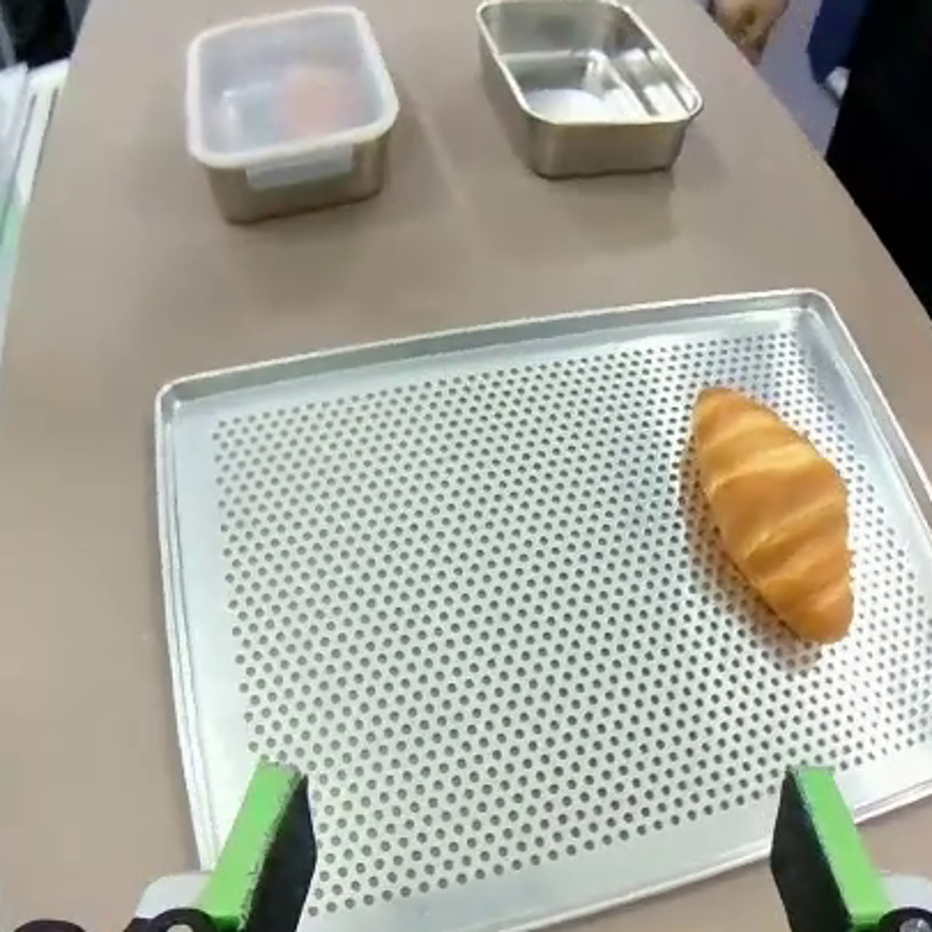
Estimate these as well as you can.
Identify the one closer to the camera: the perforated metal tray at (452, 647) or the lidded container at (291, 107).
perforated metal tray
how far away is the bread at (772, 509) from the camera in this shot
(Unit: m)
0.382
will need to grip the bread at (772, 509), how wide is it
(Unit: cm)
6.8
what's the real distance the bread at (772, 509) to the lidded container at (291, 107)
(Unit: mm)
412
